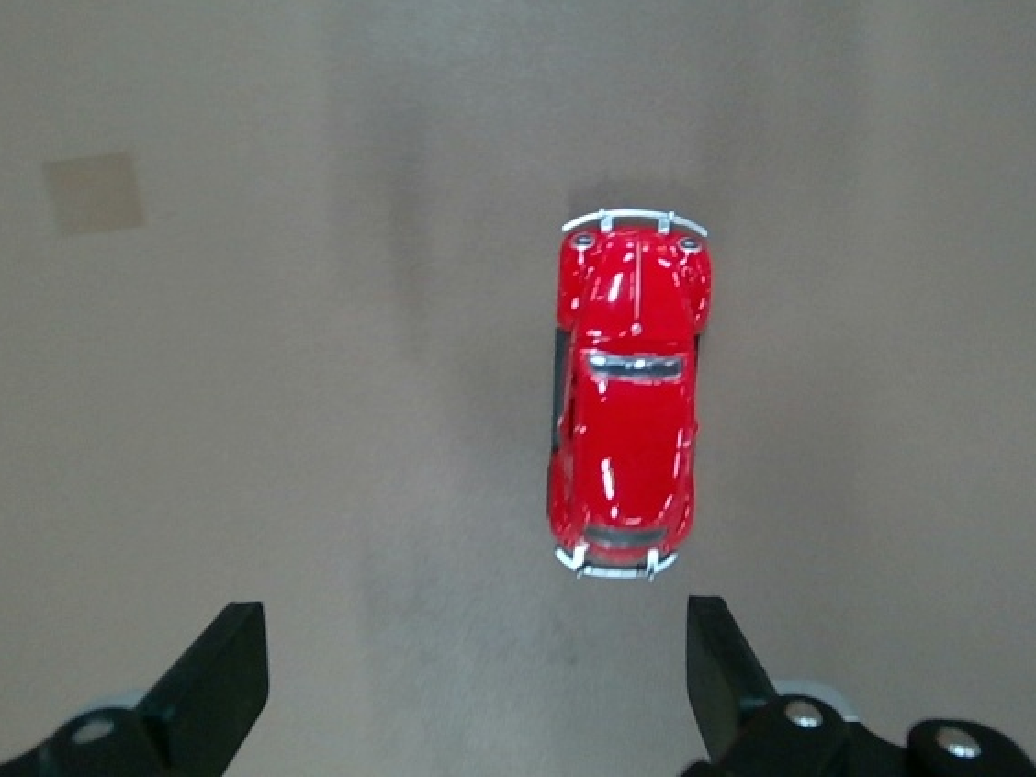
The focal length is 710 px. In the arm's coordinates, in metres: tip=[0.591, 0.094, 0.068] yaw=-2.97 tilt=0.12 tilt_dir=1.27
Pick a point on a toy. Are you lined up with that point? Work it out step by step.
Toy: at (636, 267)
Spot straight below the gripper: (507, 487)
Error right in the image: about 0.039 m
Error up in the image: about 0.075 m
Image right, in the arm's axes = (cos(yaw), sin(yaw)) = (cos(-2.97), sin(-2.97)) = (-0.985, -0.171)
Image up, in the arm's axes = (-sin(yaw), cos(yaw)) = (0.171, -0.985)
Move = error right * image right + error up * image up = 0.039 * (-0.985, -0.171) + 0.075 * (0.171, -0.985) = (-0.026, -0.081) m
New position = tip + move = (0.591, 0.094) + (-0.026, -0.081) = (0.565, 0.013) m
Distance to move = sqrt((-0.026)^2 + (-0.081)^2) = 0.085 m
Lined up (within 0.02 m)? 0.085 >= 0.02, so no
